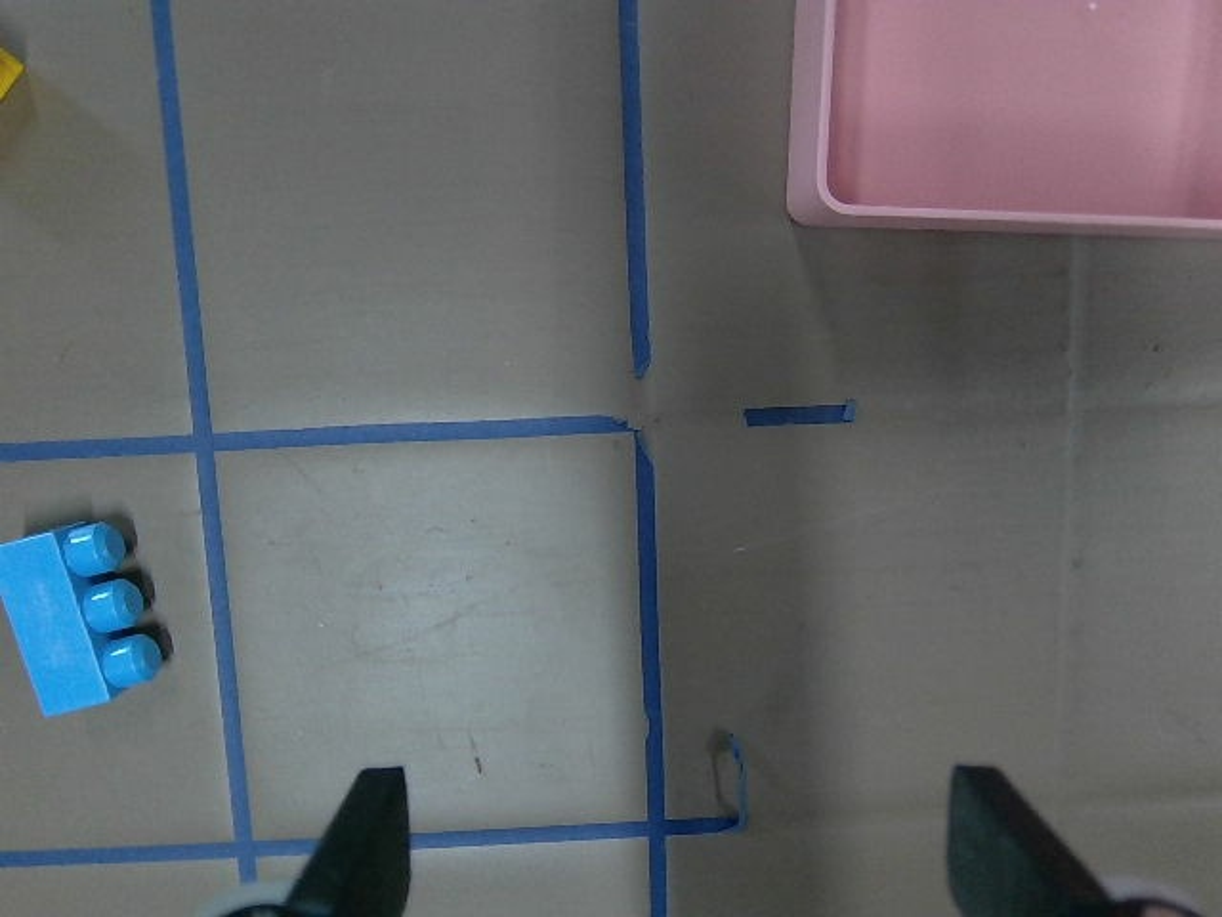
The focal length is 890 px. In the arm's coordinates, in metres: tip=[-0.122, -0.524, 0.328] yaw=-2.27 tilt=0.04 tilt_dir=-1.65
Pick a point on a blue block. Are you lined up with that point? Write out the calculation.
Blue block: pixel (81, 642)
Where the gripper would land: (622, 511)
Gap right in the image ≈ -0.289 m
Gap up in the image ≈ -0.060 m
Image right, in the arm's axes = (cos(yaw), sin(yaw)) = (cos(-2.27), sin(-2.27)) = (-0.644, -0.765)
Image up, in the arm's axes = (-sin(yaw), cos(yaw)) = (0.765, -0.644)
Move = gap right · image right + gap up · image up = -0.289 · (-0.644, -0.765) + (-0.060) · (0.765, -0.644) = (0.140, 0.260) m
New position = tip + move = (-0.122, -0.524) + (0.140, 0.260) = (0.018, -0.264) m
Distance to move = √(0.140² + 0.260²) = 0.295 m
Lined up (within 0.02 m)? 0.295 ≥ 0.02, so no
